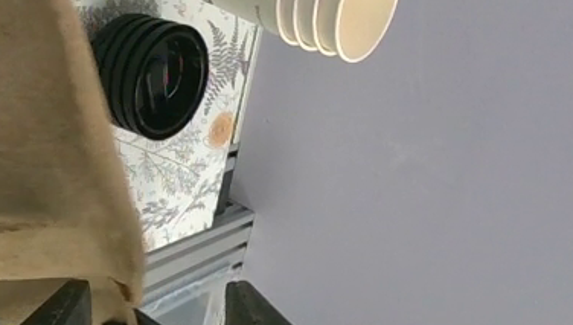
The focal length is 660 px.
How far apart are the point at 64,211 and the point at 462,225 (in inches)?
23.36

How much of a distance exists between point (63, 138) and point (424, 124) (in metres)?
0.586

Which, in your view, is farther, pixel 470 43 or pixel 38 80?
pixel 470 43

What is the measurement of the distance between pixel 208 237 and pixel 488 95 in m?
0.328

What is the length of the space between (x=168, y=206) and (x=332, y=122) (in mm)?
208

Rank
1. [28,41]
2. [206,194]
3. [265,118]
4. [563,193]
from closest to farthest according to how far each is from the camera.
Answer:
[28,41] → [563,193] → [206,194] → [265,118]

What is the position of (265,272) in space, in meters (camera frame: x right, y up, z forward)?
(-0.028, -0.140, 0.839)

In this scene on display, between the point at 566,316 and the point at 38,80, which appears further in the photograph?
the point at 566,316

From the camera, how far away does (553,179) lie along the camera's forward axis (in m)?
0.642

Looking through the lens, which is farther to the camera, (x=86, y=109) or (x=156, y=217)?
(x=156, y=217)

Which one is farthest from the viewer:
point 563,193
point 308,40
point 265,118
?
point 265,118

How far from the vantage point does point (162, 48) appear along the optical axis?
0.500 meters

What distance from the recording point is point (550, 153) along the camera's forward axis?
63.9cm

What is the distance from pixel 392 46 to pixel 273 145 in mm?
184

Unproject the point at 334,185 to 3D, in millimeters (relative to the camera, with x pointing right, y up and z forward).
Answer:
(51, -27, 762)

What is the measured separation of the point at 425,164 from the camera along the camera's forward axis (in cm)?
70.3

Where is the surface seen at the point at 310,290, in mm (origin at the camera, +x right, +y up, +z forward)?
(26, -156, 808)

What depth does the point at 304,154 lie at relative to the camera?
775mm

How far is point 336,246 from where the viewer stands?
777 mm

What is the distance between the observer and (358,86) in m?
0.722

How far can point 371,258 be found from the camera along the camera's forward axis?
0.756 meters

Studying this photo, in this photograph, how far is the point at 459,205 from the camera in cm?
69.2

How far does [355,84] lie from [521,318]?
28.5 centimetres
